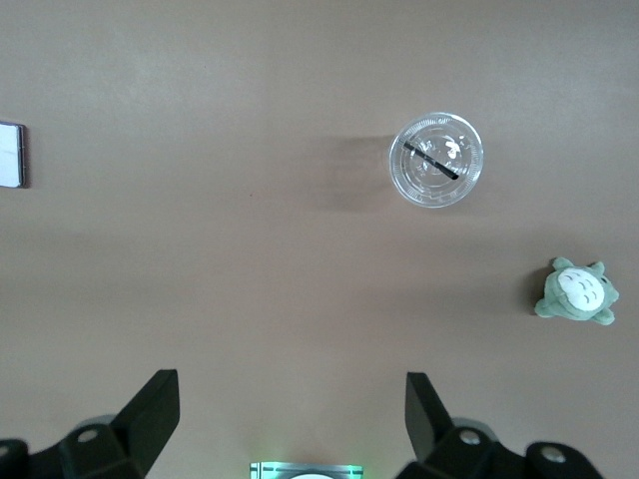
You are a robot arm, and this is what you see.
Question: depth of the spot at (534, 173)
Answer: About 21.5 in

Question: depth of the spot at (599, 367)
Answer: About 24.5 in

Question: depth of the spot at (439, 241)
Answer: About 22.5 in

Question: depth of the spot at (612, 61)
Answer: About 20.1 in

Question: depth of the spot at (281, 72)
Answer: About 20.2 in

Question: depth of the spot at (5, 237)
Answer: About 22.2 in

